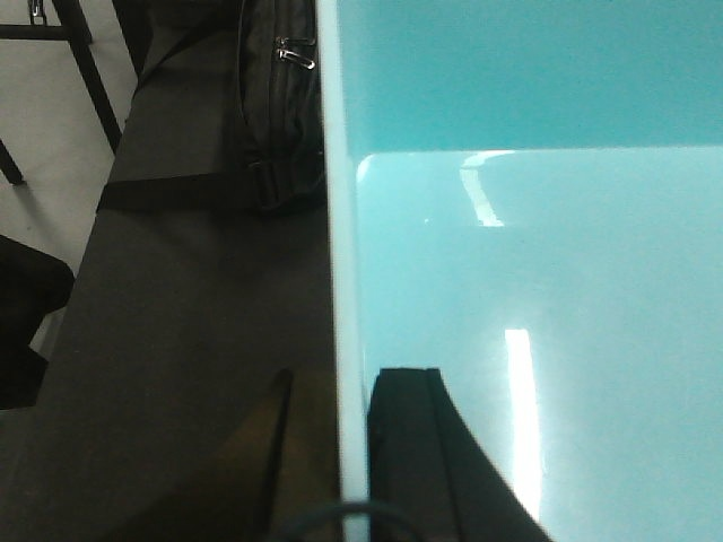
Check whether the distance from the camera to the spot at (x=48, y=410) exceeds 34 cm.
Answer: yep
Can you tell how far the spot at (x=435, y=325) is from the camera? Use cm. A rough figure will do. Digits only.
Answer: 19
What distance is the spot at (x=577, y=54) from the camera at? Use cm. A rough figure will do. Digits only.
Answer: 19
